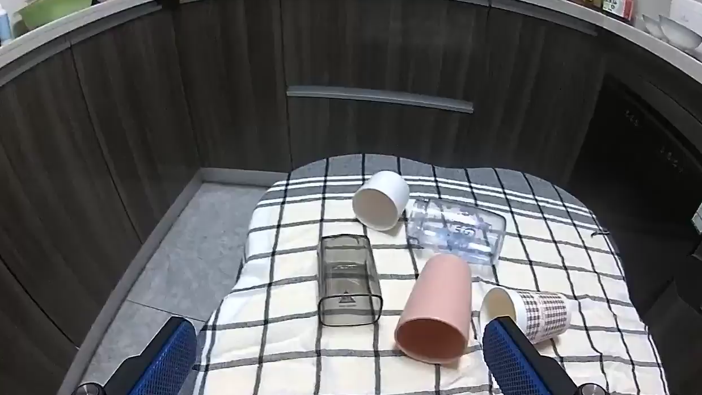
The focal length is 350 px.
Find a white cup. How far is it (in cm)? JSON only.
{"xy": [379, 202], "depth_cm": 45.3}
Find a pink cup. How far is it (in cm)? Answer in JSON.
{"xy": [439, 318], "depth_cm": 29.4}
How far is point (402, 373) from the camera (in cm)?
32.5
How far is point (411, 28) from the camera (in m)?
0.849
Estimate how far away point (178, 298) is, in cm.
95.8
